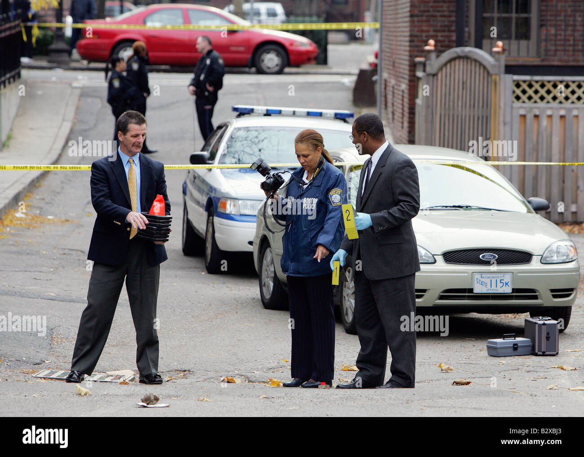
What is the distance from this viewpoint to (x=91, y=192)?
6297mm

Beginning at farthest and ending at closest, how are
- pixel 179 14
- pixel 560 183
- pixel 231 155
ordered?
pixel 179 14, pixel 560 183, pixel 231 155

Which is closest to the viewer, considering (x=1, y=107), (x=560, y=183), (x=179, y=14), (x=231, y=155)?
(x=231, y=155)

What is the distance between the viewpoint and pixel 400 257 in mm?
6059

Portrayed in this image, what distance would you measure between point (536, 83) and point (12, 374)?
11.9 meters

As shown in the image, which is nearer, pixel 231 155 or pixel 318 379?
pixel 318 379

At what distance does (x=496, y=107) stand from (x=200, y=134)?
8024 mm

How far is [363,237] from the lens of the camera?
6172mm

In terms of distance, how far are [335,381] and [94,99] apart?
17.1m

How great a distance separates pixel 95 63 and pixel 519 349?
23.4 m

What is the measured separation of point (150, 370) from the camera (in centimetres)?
643

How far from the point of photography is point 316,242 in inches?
241

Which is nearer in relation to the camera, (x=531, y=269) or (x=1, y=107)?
(x=531, y=269)

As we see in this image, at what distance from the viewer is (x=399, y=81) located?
1881 cm

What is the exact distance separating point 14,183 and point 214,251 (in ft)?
17.7

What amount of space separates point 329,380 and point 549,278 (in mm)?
2603

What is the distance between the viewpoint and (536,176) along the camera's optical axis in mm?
13938

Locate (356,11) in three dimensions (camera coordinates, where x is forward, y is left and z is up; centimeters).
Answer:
(5569, -393, 1314)

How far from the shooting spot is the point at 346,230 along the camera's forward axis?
5992 mm

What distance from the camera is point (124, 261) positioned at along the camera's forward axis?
20.7ft

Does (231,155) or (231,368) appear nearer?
(231,368)

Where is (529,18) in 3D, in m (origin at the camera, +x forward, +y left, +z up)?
(18.48, -4.78, 4.23)

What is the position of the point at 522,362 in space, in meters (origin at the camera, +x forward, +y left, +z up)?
(7.31, -1.83, -1.07)
